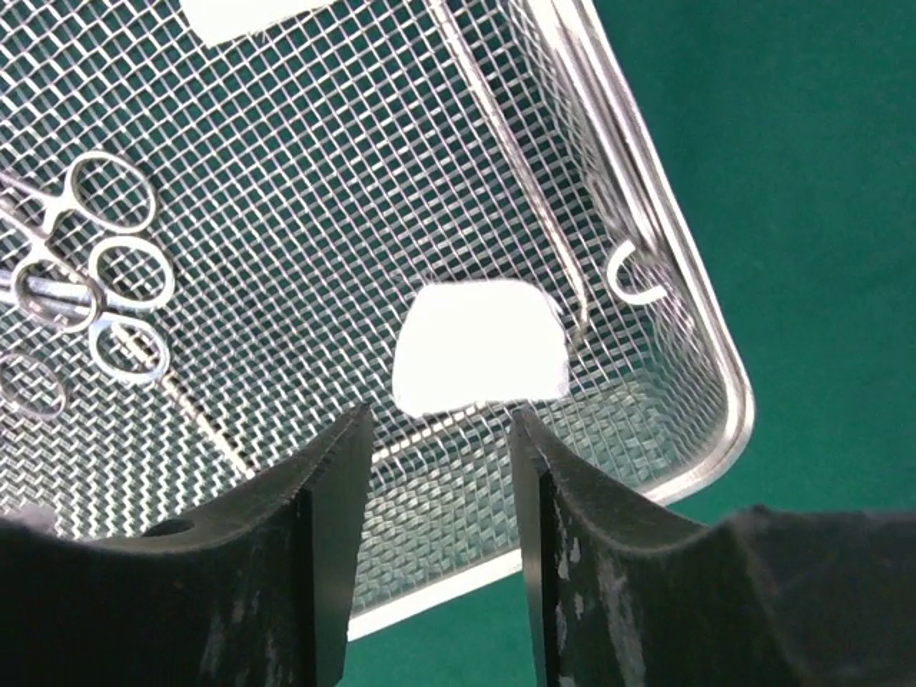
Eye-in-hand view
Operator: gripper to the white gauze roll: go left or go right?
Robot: right
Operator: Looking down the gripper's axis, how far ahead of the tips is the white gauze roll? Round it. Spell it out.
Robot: five centimetres
